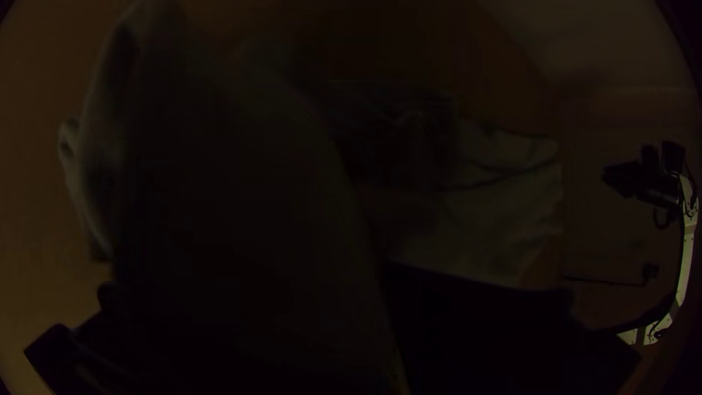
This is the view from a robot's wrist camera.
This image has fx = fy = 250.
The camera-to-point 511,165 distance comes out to 18.8 cm.
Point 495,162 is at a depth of 18.1 cm.
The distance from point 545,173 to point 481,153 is 10.7 cm.
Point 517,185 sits 19.0 cm from the camera.
